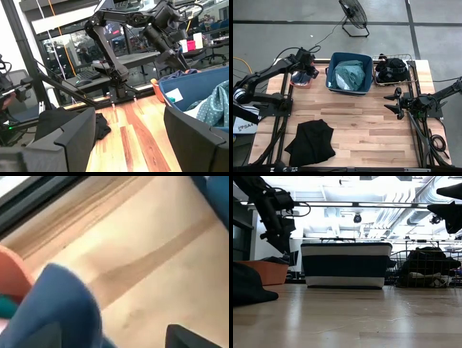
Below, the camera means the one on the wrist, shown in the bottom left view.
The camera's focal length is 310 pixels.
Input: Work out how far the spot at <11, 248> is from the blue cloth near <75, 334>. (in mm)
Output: About 163 mm.
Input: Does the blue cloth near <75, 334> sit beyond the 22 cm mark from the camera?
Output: no
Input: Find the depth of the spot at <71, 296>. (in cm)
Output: The spot at <71, 296> sits about 11.2 cm away.
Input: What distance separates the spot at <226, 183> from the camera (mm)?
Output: Looks like 176 mm.
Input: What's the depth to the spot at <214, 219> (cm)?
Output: Roughly 26.2 cm.
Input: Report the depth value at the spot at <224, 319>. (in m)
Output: Roughly 0.239 m.
